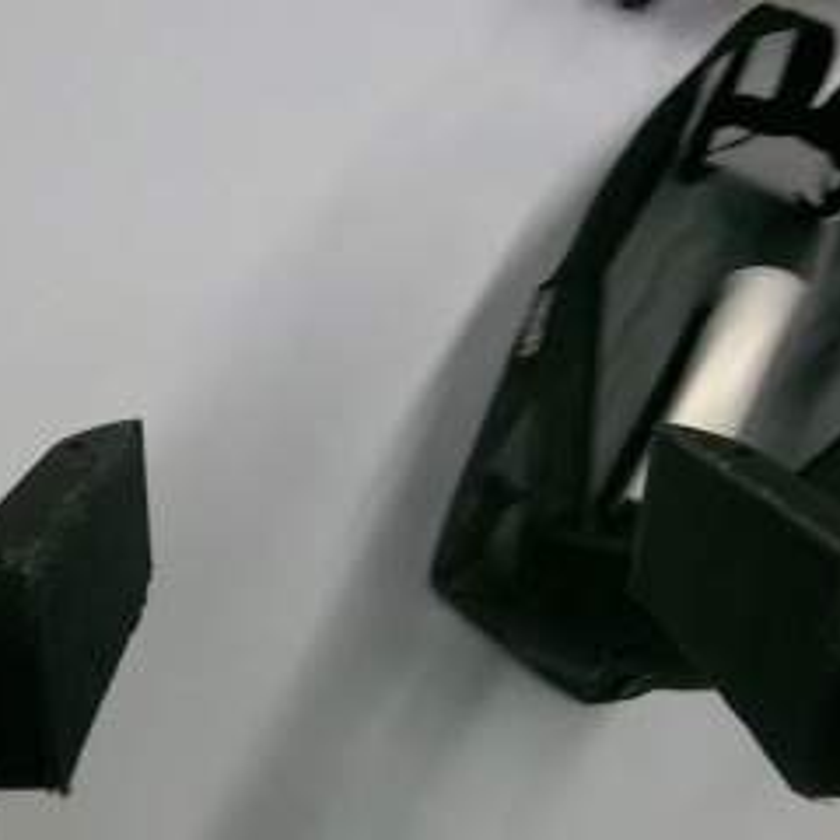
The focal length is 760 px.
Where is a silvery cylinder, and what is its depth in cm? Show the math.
Position in the image: (740, 351)
Endpoints: (700, 334), (770, 366)
Span in pixels = √((770 − 700)² + (366 − 334)²) = 77 px
True span ≈ 2.2 cm
Depth = focal length × true span ÷ span in pixels = 760 × 2.2 ÷ 77 = 21.7 cm
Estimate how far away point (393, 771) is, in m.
0.191
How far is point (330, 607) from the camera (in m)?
0.209
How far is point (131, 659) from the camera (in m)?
0.203
